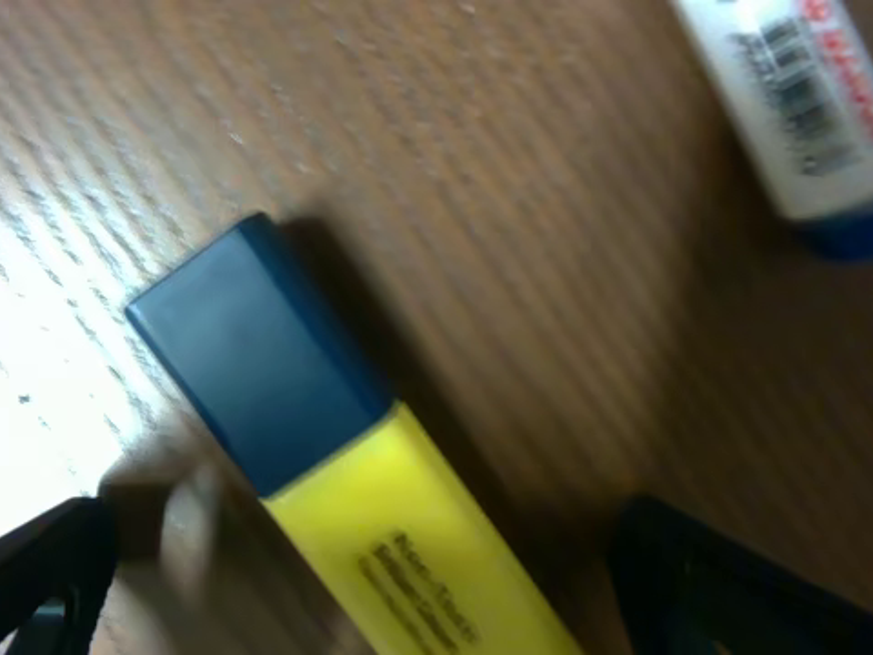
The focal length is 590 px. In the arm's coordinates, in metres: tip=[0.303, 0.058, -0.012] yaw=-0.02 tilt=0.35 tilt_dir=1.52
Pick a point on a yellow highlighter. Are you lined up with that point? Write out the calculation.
Yellow highlighter: pixel (395, 528)
Where the gripper would land: (351, 541)
Offset right in the image ≈ 0.006 m
Offset up in the image ≈ 0.008 m
Image right, in the arm's axes = (cos(yaw), sin(yaw)) = (cos(-0.02), sin(-0.02)) = (1.000, -0.020)
Image up, in the arm's axes = (-sin(yaw), cos(yaw)) = (0.020, 1.000)
Move = offset right × image right + offset up × image up = 0.006 × (1.000, -0.020) + 0.008 × (0.020, 1.000) = (0.006, 0.008) m
New position = tip + move = (0.303, 0.058) + (0.006, 0.008) = (0.309, 0.066) m
Length of the move = √(0.006² + 0.008²) = 0.010 m
Lined up (within 0.02 m)? 0.010 < 0.02, so yes
